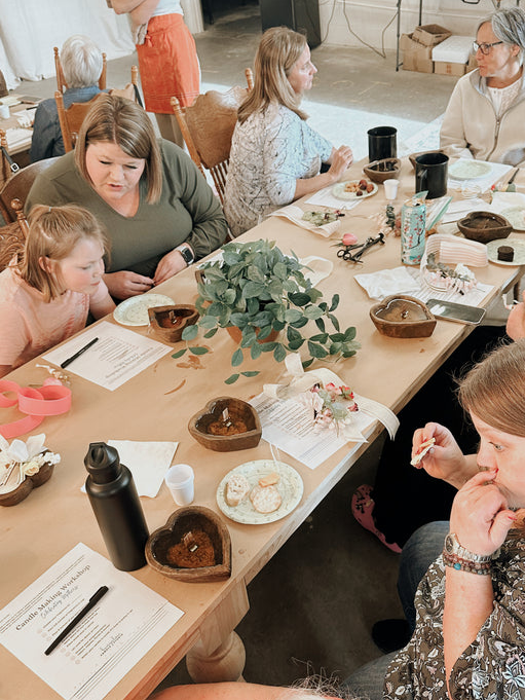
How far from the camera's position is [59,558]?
1220 millimetres

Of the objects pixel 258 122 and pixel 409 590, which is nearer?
pixel 409 590

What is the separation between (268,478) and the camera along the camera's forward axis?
51.9 inches

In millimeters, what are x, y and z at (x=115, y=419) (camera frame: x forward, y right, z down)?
(1526, -348, 167)

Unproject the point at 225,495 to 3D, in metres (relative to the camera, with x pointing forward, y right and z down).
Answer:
(1.29, -0.07, 0.30)

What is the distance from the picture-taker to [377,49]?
6.65 m

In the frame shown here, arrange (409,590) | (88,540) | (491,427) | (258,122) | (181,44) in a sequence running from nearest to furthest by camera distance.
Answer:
(491,427)
(88,540)
(409,590)
(258,122)
(181,44)

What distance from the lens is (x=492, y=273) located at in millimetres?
1915

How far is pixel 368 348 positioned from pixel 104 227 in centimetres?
105

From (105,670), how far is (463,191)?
2.01 meters

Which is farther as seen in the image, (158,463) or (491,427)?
(158,463)

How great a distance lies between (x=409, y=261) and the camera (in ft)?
6.50

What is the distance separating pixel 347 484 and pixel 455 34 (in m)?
5.28

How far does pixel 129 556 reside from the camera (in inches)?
45.6

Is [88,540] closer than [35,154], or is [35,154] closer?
[88,540]

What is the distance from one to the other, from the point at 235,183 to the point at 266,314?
131cm

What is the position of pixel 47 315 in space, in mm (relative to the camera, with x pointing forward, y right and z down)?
(1806, -597, -97)

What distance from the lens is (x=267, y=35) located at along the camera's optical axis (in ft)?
8.37

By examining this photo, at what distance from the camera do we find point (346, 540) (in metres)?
2.09

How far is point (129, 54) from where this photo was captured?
7595 mm

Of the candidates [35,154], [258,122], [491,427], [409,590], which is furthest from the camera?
[35,154]

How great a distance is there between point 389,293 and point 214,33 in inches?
284

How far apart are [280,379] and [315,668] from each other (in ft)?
2.76
